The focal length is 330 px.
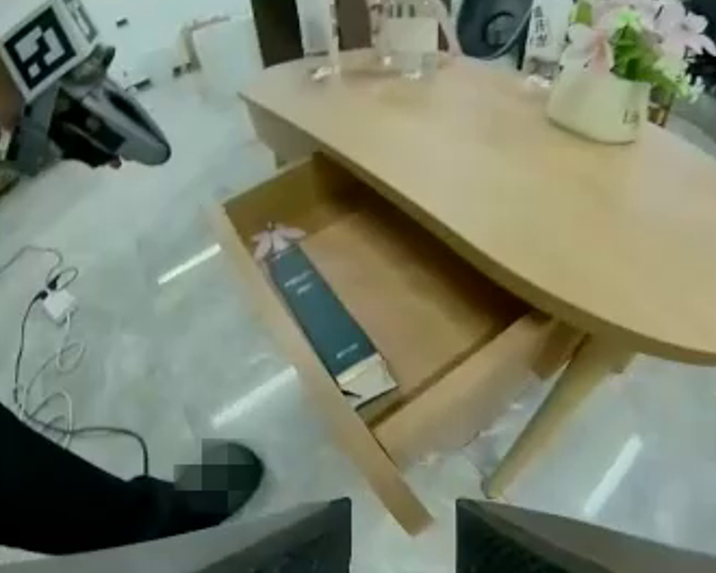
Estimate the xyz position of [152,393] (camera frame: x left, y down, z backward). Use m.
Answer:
(0.472, 0.226, -0.667)

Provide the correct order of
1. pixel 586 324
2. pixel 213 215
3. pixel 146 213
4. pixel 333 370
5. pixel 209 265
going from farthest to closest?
1. pixel 146 213
2. pixel 209 265
3. pixel 213 215
4. pixel 333 370
5. pixel 586 324

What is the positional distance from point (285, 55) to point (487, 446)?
1.871 m

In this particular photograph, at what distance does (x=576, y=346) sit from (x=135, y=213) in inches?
62.48

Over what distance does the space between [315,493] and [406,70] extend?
0.728 meters

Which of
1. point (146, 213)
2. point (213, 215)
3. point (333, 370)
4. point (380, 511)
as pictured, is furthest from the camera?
point (146, 213)

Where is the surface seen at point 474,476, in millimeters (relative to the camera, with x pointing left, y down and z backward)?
(-196, 324, -477)

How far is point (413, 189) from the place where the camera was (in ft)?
0.824

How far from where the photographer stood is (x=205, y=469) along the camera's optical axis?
1.583 ft

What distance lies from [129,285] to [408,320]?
3.306 feet

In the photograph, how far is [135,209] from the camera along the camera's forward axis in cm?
132.1

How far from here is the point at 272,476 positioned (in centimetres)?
51.7

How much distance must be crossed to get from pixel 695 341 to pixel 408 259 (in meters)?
0.267

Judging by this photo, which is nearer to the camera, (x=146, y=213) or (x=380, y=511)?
(x=380, y=511)

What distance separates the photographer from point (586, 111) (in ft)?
0.996

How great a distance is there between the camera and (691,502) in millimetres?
351

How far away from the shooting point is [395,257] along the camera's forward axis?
358 millimetres

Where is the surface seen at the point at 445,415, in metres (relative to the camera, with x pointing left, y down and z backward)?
(-0.055, 0.081, -0.189)

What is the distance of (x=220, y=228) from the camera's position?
0.320m

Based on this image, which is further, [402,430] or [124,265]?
[124,265]

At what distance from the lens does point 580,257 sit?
0.184m

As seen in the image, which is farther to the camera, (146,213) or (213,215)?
(146,213)

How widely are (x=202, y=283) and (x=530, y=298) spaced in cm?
89.8
